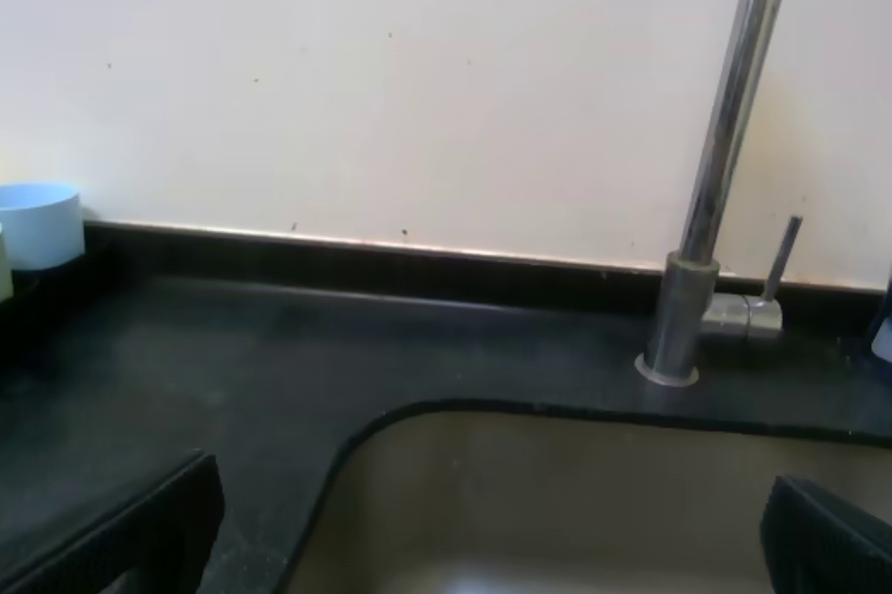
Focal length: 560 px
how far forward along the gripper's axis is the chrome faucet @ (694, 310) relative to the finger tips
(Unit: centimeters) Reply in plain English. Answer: Close to 27.5 centimetres.
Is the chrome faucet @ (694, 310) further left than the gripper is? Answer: no
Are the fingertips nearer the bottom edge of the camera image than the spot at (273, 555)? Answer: No.
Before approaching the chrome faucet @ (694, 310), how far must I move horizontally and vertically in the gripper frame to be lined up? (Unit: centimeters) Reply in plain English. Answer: Shift 13.7 centimetres right and 11.9 centimetres down.
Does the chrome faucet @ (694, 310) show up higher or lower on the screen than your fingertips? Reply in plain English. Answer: In the camera image, the chrome faucet @ (694, 310) appears higher than the fingertips.
